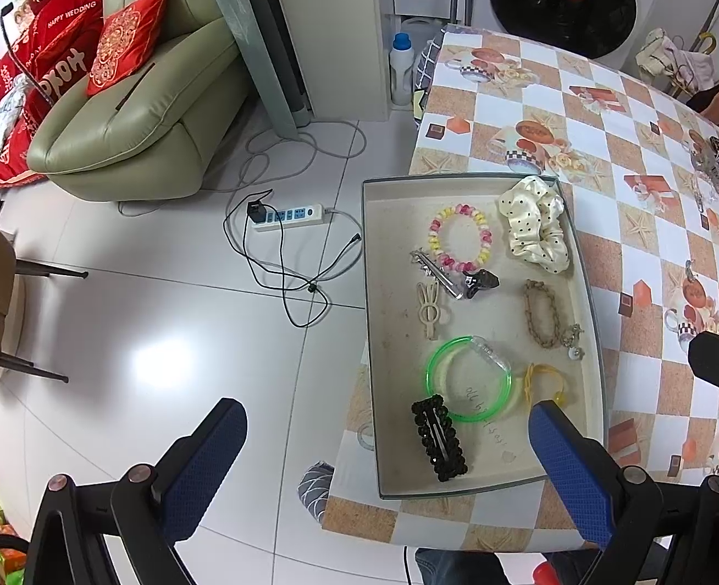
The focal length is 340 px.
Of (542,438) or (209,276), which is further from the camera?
(209,276)

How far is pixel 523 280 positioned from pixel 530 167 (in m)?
0.152

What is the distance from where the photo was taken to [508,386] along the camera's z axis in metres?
0.271

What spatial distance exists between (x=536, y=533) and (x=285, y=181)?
1.116 metres

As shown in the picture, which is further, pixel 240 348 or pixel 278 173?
pixel 278 173

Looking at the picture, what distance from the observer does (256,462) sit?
2.717 ft

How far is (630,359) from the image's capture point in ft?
0.890

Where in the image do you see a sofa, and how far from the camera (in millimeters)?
(140, 115), 600 millimeters

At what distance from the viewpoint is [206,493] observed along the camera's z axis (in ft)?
0.246

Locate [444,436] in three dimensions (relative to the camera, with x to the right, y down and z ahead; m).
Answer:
(0.070, 0.121, 0.260)

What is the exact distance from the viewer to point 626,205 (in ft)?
1.058

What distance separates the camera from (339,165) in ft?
3.510

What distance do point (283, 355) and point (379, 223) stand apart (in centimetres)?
65.2

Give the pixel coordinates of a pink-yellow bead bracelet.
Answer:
(459,235)

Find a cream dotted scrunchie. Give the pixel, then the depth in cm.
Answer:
(535, 233), 27.7 cm

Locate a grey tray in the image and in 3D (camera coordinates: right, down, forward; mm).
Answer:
(370, 280), at (10, -11, 306)

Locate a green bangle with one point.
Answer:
(468, 388)

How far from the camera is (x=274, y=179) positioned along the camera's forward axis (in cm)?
108.4

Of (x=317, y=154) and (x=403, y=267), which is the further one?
(x=317, y=154)

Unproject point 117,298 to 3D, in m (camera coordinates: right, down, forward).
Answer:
(-0.913, 0.014, 1.043)

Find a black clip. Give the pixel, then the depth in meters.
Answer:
[439, 445], 0.260 meters

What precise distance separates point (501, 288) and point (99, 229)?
157.9 cm

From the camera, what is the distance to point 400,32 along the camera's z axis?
93.7cm
